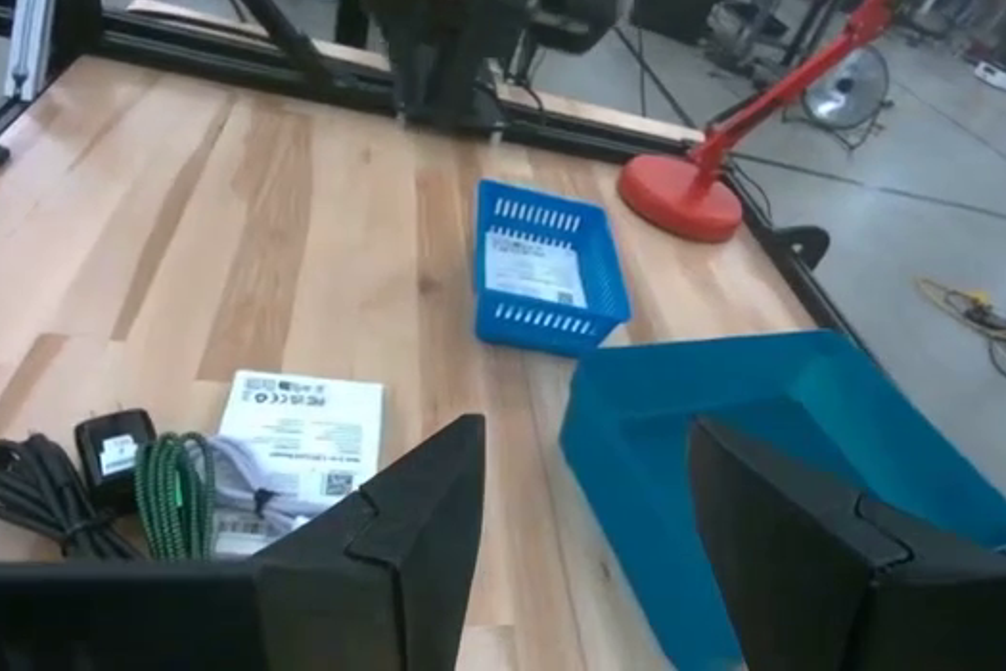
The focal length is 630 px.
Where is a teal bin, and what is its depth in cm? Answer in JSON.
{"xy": [792, 386], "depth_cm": 51.0}
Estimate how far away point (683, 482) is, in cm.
42.1
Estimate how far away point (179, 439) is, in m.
0.29
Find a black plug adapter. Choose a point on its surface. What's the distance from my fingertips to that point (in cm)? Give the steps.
Where the fingertips would meet: at (590, 435), depth ~ 10.9 cm
Black plug adapter: at (112, 434), depth ~ 29.3 cm
Ahead = object depth - fingertip depth = 29.3 - 10.9 = 18.4 cm
Right of the fingertips ~ -20.9 cm
Down from the fingertips ~ 3.1 cm
Distance = sqrt(ahead**2 + right**2 + down**2) = sqrt(18.4**2 + (-20.9)**2 + 3.1**2) = 28.0 cm
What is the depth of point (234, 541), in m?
0.29
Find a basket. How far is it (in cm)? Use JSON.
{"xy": [550, 284], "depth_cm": 53.6}
